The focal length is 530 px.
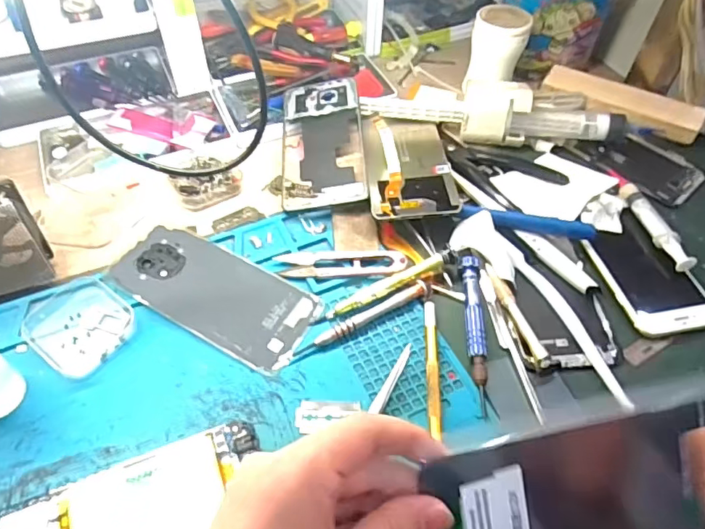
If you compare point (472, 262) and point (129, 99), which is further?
point (129, 99)

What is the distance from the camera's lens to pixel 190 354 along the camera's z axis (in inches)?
14.54

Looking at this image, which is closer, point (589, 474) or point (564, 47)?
point (589, 474)

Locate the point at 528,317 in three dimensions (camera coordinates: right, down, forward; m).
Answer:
(0.131, 0.039, 0.400)

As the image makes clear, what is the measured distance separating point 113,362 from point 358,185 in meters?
0.235

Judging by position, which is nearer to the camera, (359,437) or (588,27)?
(359,437)

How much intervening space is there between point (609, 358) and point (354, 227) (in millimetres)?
211

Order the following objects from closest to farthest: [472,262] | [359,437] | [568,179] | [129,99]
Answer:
[359,437] → [472,262] → [568,179] → [129,99]

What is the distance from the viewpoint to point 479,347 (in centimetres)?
37.5

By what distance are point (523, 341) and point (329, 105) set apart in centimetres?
28.4

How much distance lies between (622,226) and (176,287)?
369 millimetres

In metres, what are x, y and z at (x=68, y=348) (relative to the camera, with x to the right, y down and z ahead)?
(-0.201, 0.059, 0.365)

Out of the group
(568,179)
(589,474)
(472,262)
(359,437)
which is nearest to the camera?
(359,437)

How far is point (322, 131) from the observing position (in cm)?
50.5

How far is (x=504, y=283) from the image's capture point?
1.347 ft

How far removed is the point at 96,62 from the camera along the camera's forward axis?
57.5 centimetres

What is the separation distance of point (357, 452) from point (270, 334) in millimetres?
177

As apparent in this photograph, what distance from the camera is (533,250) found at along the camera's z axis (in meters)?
0.431

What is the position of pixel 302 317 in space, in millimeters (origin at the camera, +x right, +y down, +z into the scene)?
(-38, 40, 392)

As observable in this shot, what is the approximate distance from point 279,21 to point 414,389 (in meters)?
0.422

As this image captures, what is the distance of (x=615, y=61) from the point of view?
60.1 centimetres

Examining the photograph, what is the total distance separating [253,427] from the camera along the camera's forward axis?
0.338m

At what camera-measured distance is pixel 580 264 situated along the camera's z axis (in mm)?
433
